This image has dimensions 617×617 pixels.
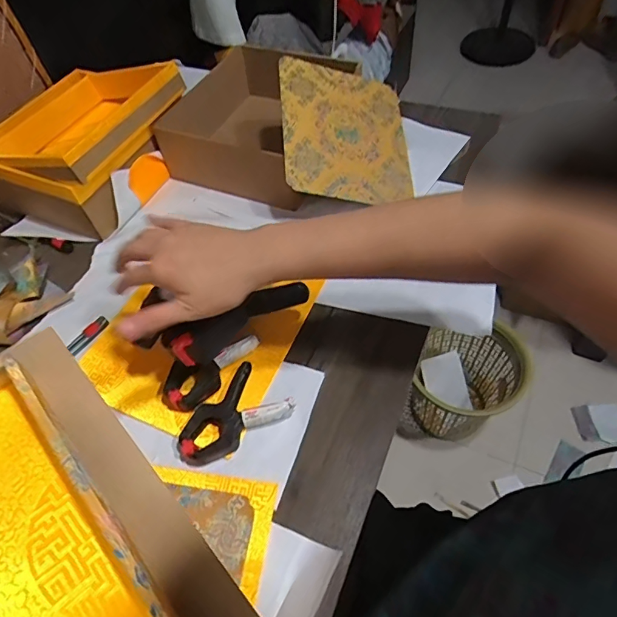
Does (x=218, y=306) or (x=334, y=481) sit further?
(x=334, y=481)

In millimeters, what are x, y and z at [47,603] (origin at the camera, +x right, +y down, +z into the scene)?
(-118, 133, 207)

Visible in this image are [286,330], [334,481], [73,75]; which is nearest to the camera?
[334,481]

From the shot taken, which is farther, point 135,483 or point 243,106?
point 243,106

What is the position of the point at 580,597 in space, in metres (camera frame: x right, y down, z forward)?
(0.125, 0.133, 0.210)

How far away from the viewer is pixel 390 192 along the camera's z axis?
0.626 metres

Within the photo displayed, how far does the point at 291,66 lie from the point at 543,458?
106.2 cm

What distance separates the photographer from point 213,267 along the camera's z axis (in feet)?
1.237

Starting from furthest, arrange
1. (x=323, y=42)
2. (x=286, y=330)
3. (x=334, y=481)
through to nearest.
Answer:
(x=323, y=42), (x=286, y=330), (x=334, y=481)

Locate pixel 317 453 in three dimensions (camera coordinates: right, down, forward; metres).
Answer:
(0.009, 0.143, 0.453)

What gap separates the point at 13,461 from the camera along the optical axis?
8.93 inches

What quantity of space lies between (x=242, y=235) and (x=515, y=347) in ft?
2.851

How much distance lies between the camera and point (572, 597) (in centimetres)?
21.3

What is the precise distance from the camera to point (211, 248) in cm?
38.1

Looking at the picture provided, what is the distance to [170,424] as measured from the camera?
488 millimetres

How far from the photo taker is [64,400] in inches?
9.74

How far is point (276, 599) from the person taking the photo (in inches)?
14.86

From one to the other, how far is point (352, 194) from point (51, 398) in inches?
17.63

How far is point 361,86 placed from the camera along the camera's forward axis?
685 mm

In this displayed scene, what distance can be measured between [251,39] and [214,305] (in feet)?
3.274

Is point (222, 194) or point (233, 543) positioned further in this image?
point (222, 194)

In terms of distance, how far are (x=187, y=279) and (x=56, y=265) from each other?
370 mm

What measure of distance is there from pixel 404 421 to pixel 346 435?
31.25 inches
